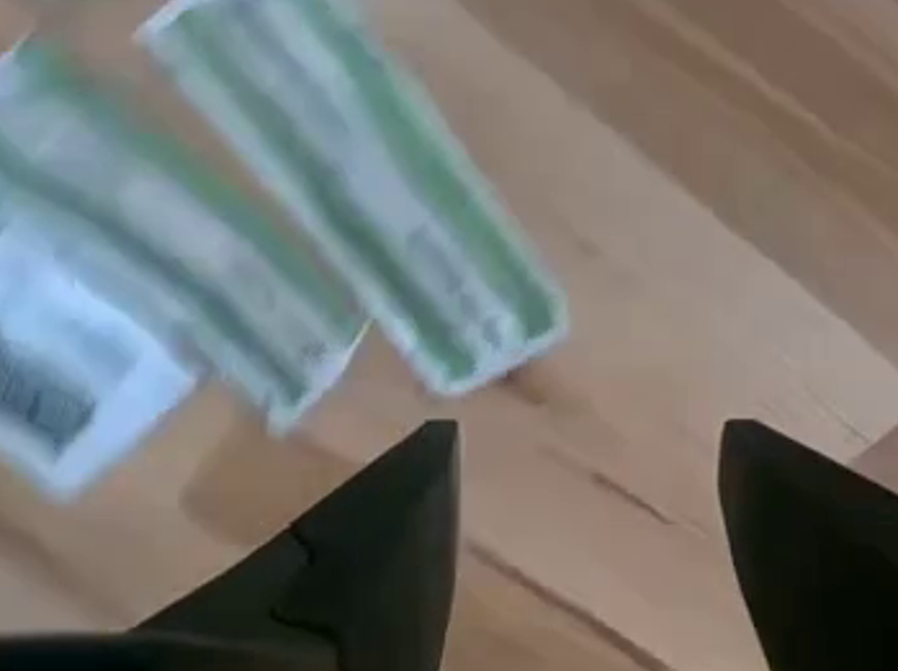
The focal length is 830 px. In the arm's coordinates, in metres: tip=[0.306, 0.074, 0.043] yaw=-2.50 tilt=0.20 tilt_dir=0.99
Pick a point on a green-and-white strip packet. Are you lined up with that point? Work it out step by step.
Green-and-white strip packet: pixel (258, 39)
Spot straight below the gripper: (634, 291)
Error right in the image ~ -0.068 m
Error up in the image ~ 0.044 m
Image right, in the arm's axes = (cos(yaw), sin(yaw)) = (cos(-2.50), sin(-2.50)) = (-0.801, -0.598)
Image up, in the arm's axes = (-sin(yaw), cos(yaw)) = (0.598, -0.801)
Move = error right * image right + error up * image up = -0.068 * (-0.801, -0.598) + 0.044 * (0.598, -0.801) = (0.081, 0.005) m
New position = tip + move = (0.306, 0.074) + (0.081, 0.005) = (0.387, 0.079) m
Distance to move = sqrt(0.081**2 + 0.005**2) = 0.081 m
Lined up (within 0.02 m)? 0.081 >= 0.02, so no
